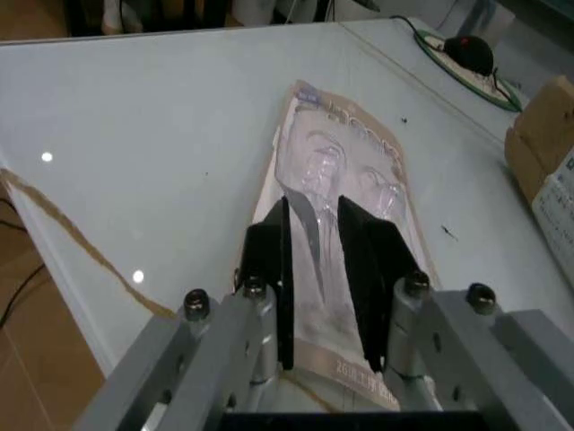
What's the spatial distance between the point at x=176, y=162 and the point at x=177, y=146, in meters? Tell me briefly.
~0.010 m
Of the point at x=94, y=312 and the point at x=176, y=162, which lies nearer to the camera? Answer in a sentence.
The point at x=94, y=312 is closest.
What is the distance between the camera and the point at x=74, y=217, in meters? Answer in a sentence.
I'd estimate 0.112 m.
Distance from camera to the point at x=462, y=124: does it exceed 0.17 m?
yes
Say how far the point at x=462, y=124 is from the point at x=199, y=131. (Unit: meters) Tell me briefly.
approx 0.315 m
